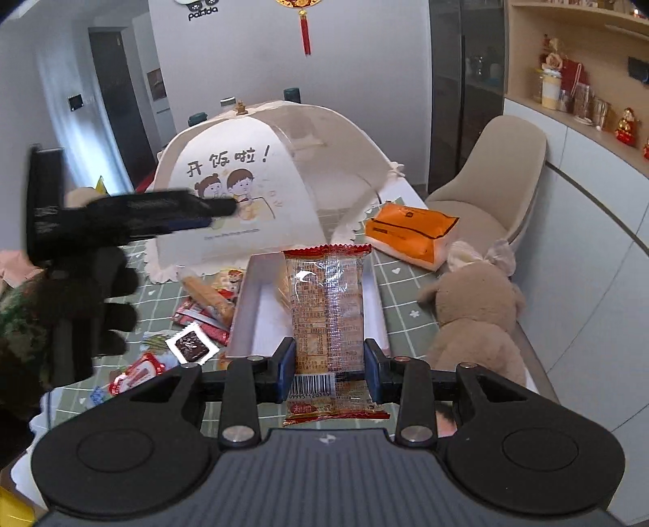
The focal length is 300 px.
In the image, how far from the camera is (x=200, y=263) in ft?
1.896

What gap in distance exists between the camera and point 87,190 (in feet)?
3.245

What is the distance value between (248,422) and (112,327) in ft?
0.648

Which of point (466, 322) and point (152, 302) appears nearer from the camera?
point (466, 322)

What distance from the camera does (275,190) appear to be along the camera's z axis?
0.556m

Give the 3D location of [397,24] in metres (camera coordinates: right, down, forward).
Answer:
(0.455, -1.633, 1.440)

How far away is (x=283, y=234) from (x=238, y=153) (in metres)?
0.190

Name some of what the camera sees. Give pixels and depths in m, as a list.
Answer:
- orange tissue pack (410,233): 0.509 m
- long white box (248,308): 0.437 m

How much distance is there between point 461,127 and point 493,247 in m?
1.558

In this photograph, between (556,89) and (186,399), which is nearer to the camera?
(186,399)

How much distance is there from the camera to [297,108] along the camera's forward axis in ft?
2.203

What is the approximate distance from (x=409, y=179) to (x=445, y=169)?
1.376 ft

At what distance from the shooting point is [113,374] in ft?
1.316

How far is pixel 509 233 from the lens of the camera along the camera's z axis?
3.353 feet

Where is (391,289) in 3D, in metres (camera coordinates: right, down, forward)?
(0.105, 0.027, 0.495)

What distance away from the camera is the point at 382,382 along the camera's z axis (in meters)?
0.092

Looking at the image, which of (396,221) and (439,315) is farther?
(396,221)

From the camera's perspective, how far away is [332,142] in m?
0.704
